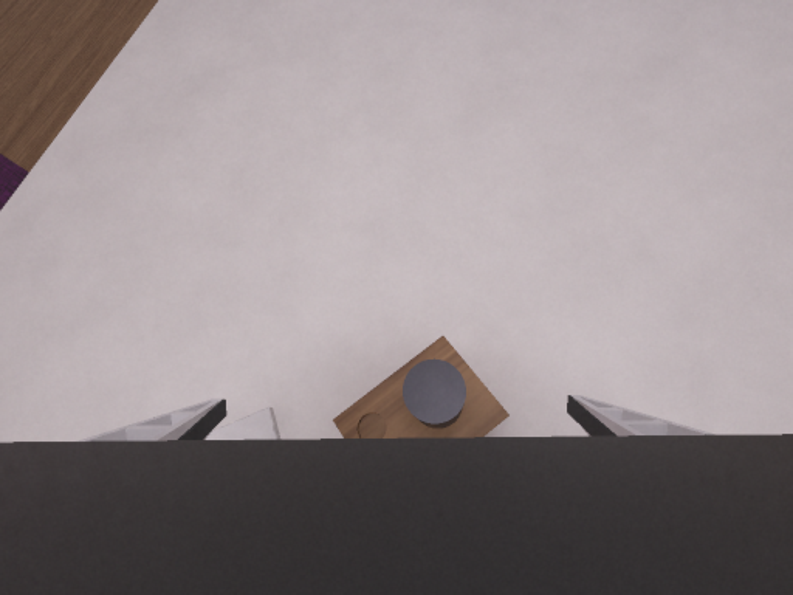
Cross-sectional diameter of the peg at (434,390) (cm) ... 3 cm
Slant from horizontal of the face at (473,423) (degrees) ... 0°
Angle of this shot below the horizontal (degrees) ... 68°
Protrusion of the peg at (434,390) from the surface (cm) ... 5 cm
